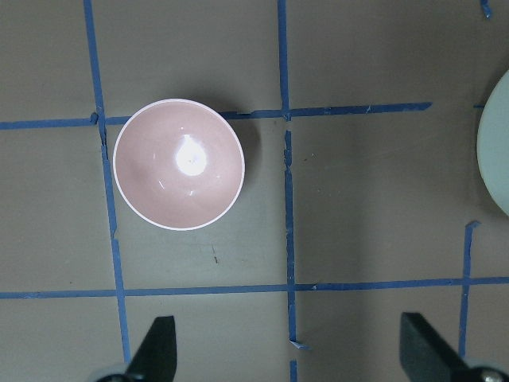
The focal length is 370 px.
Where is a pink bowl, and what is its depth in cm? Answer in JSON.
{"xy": [179, 157], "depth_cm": 47.7}
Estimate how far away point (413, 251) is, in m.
0.499
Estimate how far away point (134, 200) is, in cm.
42.9
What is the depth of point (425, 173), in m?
0.480
